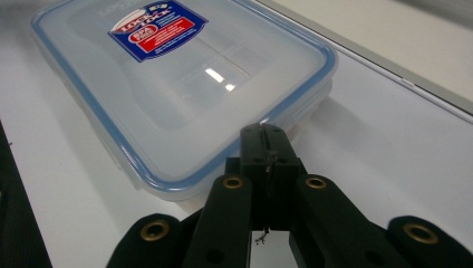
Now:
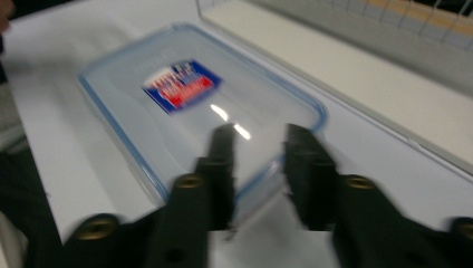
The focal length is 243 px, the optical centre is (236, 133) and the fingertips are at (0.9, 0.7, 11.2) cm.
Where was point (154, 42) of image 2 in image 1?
out of view
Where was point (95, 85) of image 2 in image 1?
[51, 31]
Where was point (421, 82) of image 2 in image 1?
[422, 18]
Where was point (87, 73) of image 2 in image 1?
[42, 18]
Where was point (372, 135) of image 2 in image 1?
[366, 78]
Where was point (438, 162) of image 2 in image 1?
[435, 103]
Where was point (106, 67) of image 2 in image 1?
[65, 11]
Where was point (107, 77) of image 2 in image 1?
[66, 22]
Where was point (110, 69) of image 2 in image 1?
[70, 13]
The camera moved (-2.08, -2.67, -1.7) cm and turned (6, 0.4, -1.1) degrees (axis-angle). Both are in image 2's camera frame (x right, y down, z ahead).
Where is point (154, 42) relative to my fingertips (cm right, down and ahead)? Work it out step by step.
Match in image 1: out of view, so can't triangulate
Depth by eye ≈ 23.6 cm
Right of the camera = (x − centre x) × depth / focal length = (154 − 236) × 23.6 / 243 = -8.0 cm
Down from the camera = (y − centre y) × depth / focal length = (42 − 133) × 23.6 / 243 = -8.8 cm
Offset = (right, down, depth) − fingertips = (-8.0, -8.8, 23.6) − (0.9, 0.7, 11.2) = (-8.9, -9.5, 12.4) cm
Between the fingers? no
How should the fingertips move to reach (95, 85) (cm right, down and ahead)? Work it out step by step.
Match in image 1: (51, 31)
Lens distortion: small
With the camera's turn undone = (51, 31) rotated by (-6, -0.4, 1.1) degrees = (57, 56)
Shift in x = 57 − 95 = -38 px
Pixels from centre = 57 − 236 = -179 px
Depth = (focal length × move right − pixels from centre × move ahead) / shift = (243 × (-2.08) − (-179) × (-1.7)) / (-38) = (-505.44 − 304.3) / (-38) = -809.74 / (-38) = 21.3 cm
Right of the camera = (x − centre x) × depth / focal length = (95 − 236) × 21.3 / 243 = -12.4 cm
Down from the camera = (y − centre y) × depth / focal length = (85 − 133) × 21.3 / 243 = -4.2 cm
Offset = (right, down, depth) − fingertips = (-12.4, -4.2, 21.3) − (0.9, 0.7, 11.2) = (-13.3, -4.9, 10.1) cm
Between the fingers? no
